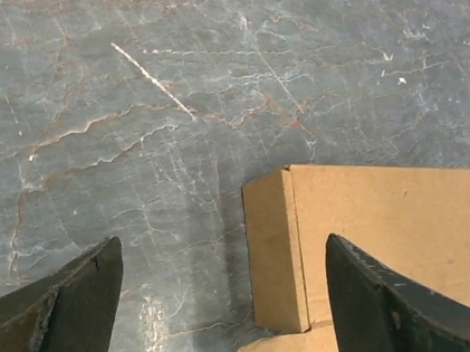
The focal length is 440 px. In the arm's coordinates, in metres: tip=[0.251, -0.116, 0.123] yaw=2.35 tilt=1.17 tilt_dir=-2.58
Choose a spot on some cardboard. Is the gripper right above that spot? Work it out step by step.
Cardboard: at (424, 220)
Where the gripper would land: (133, 272)
Offset right in the picture ≈ 0.180 m
Offset up in the picture ≈ 0.034 m
Picture right, in the arm's axes = (cos(yaw), sin(yaw)) = (cos(2.35), sin(2.35)) = (-0.703, 0.711)
Picture up, in the arm's axes = (-sin(yaw), cos(yaw)) = (-0.711, -0.703)
Move = offset right * picture right + offset up * picture up = 0.180 * (-0.703, 0.711) + 0.034 * (-0.711, -0.703) = (-0.151, 0.104) m
New position = tip + move = (0.251, -0.116) + (-0.151, 0.104) = (0.100, -0.012) m
Length of the move = sqrt((-0.151)^2 + 0.104^2) = 0.183 m
Lined up (within 0.02 m)? 0.183 >= 0.02, so no
